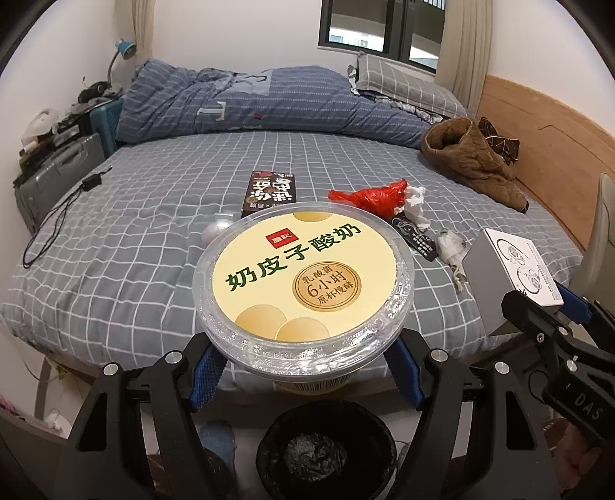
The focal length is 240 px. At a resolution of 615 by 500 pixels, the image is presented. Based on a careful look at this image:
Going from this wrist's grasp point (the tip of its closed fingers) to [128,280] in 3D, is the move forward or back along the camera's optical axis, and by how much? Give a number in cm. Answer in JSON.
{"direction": "forward", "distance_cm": 15.7}

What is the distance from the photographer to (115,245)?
1.074 feet

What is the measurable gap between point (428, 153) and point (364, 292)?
3.003 ft

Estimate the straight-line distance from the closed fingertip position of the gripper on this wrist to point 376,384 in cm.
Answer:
33.5

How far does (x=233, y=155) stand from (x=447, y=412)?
2.572ft

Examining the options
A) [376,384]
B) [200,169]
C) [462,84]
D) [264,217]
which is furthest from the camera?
[462,84]

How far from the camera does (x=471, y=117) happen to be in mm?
1052

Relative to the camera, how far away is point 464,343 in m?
0.292

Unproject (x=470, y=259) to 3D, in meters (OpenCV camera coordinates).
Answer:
(0.129, 0.006, 0.152)

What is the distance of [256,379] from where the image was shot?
251mm

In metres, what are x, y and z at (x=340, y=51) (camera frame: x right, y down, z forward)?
(0.203, -1.141, 0.972)

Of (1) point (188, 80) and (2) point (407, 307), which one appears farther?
(1) point (188, 80)

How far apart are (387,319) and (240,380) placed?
246 millimetres

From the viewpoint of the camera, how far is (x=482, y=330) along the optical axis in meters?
0.300

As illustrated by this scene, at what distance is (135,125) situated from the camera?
712 mm

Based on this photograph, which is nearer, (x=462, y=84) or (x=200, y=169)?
(x=200, y=169)

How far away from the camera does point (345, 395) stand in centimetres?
41.0

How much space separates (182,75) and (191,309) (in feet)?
3.653

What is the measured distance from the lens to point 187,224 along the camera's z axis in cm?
39.8

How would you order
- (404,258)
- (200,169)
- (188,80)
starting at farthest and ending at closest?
1. (188,80)
2. (200,169)
3. (404,258)

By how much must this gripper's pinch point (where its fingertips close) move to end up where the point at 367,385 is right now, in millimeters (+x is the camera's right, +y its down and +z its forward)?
(111, 201, 234)

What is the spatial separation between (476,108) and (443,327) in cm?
159.9

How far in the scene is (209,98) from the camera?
802 mm

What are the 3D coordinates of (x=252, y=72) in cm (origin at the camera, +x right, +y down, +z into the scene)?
(-26.6, -91.2, 92.5)

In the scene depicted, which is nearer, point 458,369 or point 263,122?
point 458,369

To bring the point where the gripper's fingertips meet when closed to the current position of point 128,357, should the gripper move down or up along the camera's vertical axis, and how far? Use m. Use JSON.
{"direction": "down", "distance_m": 0.109}

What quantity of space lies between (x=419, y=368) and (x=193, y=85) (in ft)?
4.128
